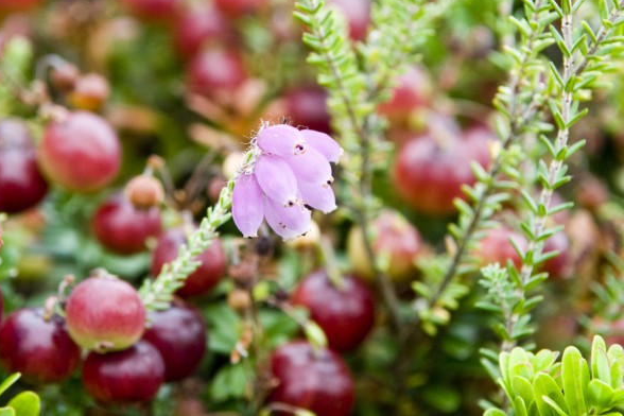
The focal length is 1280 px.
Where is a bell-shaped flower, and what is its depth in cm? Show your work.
Position in the image: (286, 182)
Opposite edges: (246, 236), (319, 133)
Apparent size = sqrt((319 - 246)**2 + (236 - 133)**2) = 126 px
Real size ~ 1.6 cm
Depth = focal length * real size / apparent size = 1280 * 1.6 / 126 = 16.3 cm
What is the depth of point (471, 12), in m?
0.273
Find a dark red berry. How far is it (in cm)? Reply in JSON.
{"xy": [4, 167], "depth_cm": 20.7}
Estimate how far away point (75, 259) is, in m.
0.228
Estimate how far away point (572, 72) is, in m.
0.158
